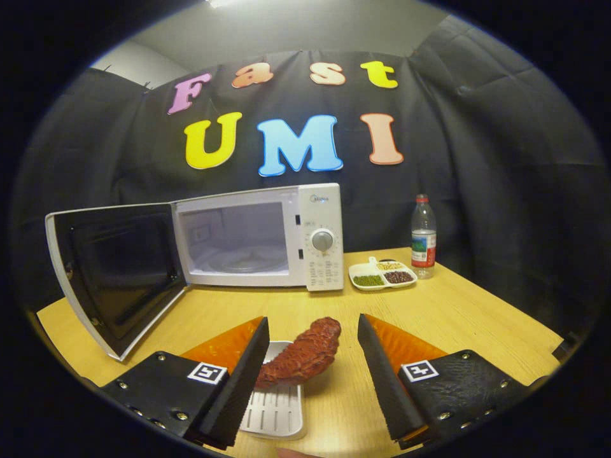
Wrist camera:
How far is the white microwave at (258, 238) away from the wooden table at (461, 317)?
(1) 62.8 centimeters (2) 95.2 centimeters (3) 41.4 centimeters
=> (3) 41.4 centimeters
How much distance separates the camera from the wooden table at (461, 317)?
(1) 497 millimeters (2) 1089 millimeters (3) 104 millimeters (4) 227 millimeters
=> (4) 227 millimeters
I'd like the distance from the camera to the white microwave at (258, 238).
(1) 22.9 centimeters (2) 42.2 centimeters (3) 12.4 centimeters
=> (2) 42.2 centimeters
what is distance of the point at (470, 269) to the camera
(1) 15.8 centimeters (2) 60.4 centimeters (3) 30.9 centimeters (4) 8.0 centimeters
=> (2) 60.4 centimeters
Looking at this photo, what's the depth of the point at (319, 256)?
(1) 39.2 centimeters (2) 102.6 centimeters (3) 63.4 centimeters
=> (1) 39.2 centimeters
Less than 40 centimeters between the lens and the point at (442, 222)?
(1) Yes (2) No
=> (2) No
